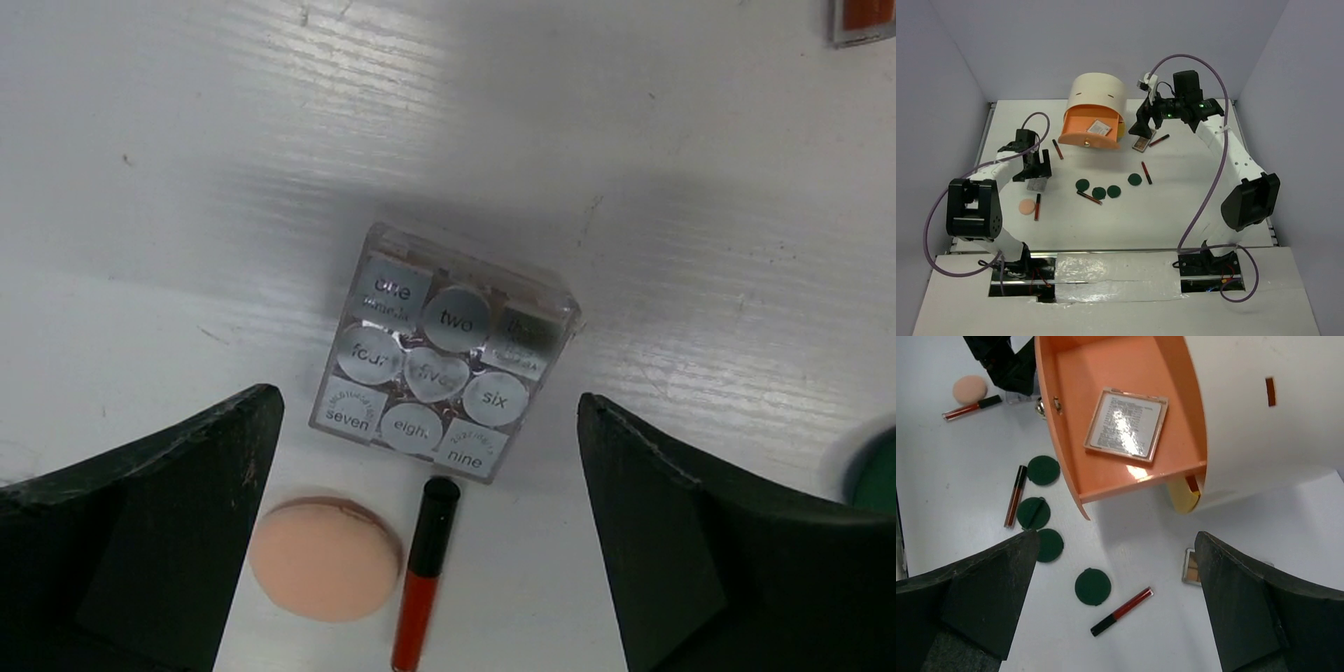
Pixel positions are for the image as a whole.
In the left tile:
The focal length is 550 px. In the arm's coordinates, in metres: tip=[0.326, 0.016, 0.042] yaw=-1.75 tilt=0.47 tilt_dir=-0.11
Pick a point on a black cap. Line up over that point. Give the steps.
Black cap: pixel (435, 526)
Going straight down, the gripper lands at: (430, 368)
Gap right in the image: about 0.002 m
Gap up in the image: about -0.065 m
Image right, in the arm's axes = (cos(yaw), sin(yaw)) = (cos(-1.75), sin(-1.75)) = (-0.178, -0.984)
Image up, in the arm's axes = (-sin(yaw), cos(yaw)) = (0.984, -0.178)
Move = gap right * image right + gap up * image up = 0.002 * (-0.178, -0.984) + (-0.065) * (0.984, -0.178) = (-0.064, 0.010) m
Goal = tip + move = (0.326, 0.016) + (-0.064, 0.010) = (0.262, 0.026) m
Distance to move = sqrt((-0.064)^2 + 0.010^2) = 0.065 m
Lined up already (within 0.02 m)? 0.065 >= 0.02, so no
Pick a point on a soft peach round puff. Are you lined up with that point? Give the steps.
Soft peach round puff: pixel (326, 555)
Going straight down, the gripper lands at: (430, 368)
Gap right in the image: about -0.042 m
Gap up in the image: about -0.086 m
Image right, in the arm's axes = (cos(yaw), sin(yaw)) = (cos(-1.75), sin(-1.75)) = (-0.178, -0.984)
Image up, in the arm's axes = (-sin(yaw), cos(yaw)) = (0.984, -0.178)
Move = gap right * image right + gap up * image up = -0.042 * (-0.178, -0.984) + (-0.086) * (0.984, -0.178) = (-0.077, 0.057) m
Goal = tip + move = (0.326, 0.016) + (-0.077, 0.057) = (0.249, 0.073) m
Distance to move = sqrt((-0.077)^2 + 0.057^2) = 0.096 m
Lined up (within 0.02 m)? 0.096 >= 0.02, so no
